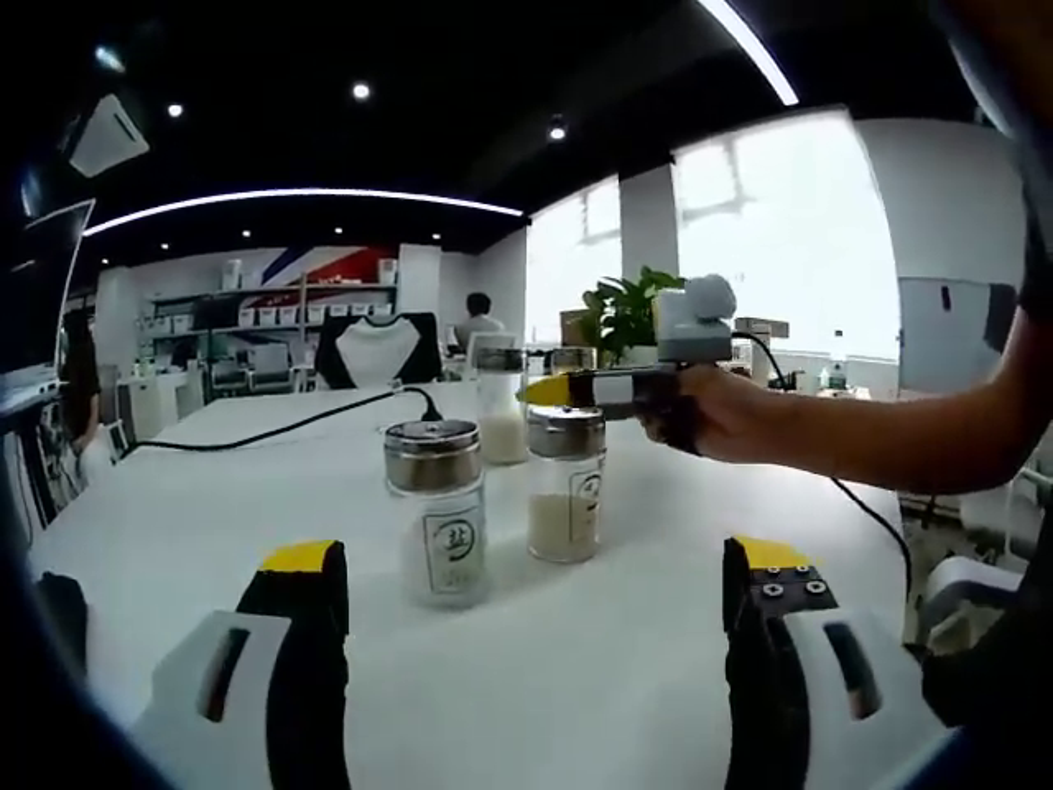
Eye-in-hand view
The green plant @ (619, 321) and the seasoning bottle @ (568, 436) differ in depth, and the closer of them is the seasoning bottle.
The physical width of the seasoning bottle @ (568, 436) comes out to 3.7 cm.
